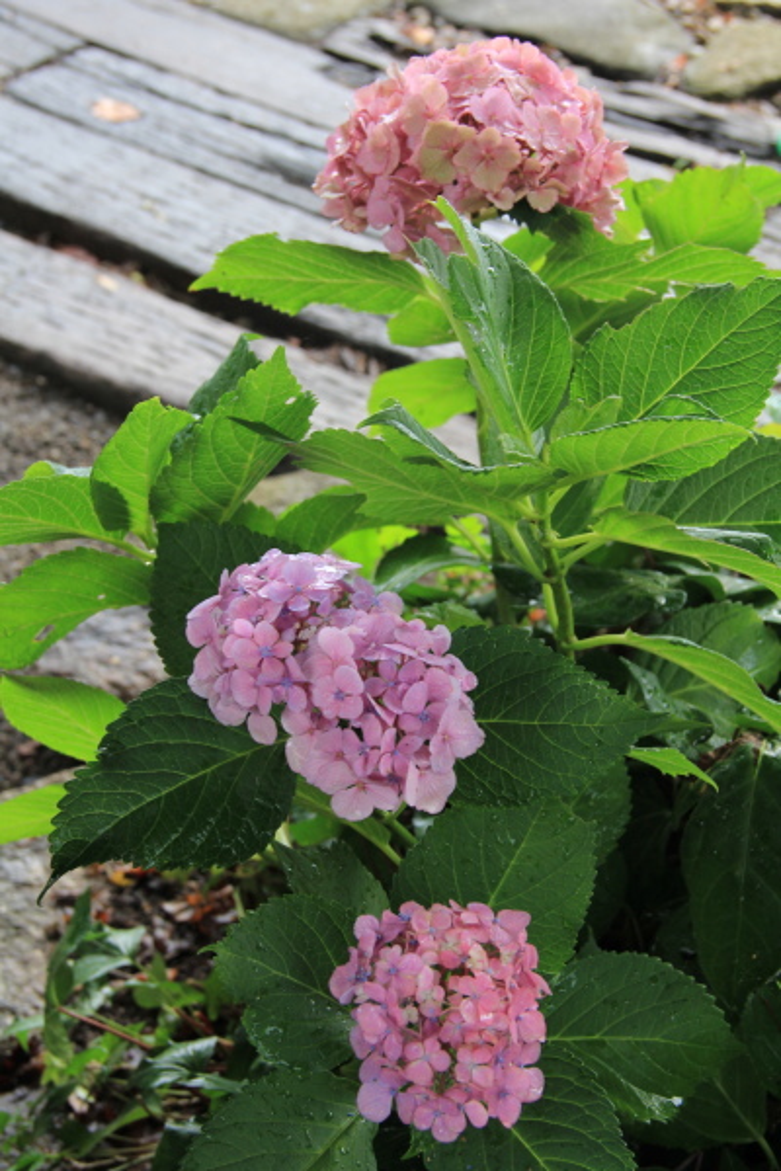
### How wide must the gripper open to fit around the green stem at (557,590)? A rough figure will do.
9 mm

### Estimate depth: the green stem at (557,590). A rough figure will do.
933 mm

